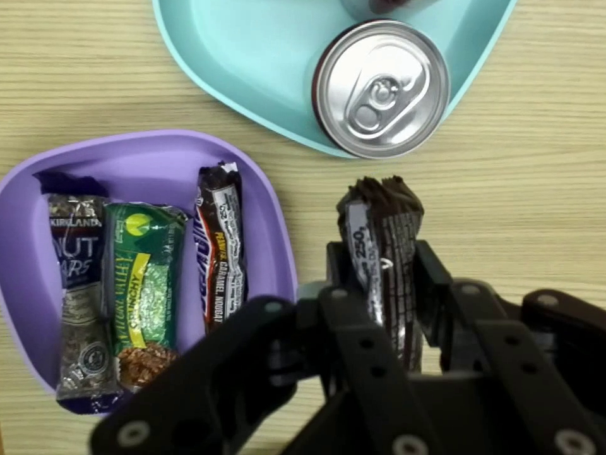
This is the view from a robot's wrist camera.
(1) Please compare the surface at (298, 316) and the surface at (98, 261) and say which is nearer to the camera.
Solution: surface at (298, 316)
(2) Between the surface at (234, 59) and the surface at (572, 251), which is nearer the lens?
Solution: surface at (234, 59)
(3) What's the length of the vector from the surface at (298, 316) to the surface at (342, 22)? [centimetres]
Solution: 21.4
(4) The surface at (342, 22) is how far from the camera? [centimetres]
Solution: 27.6
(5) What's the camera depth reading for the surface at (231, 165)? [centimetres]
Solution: 27.8
